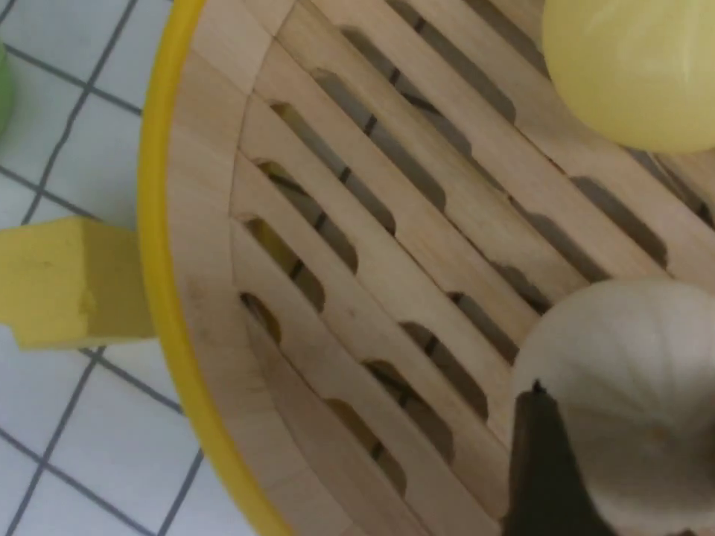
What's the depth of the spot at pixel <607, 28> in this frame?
It's roughly 5.1 inches from the lens.
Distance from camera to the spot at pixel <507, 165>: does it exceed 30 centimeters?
Nope.
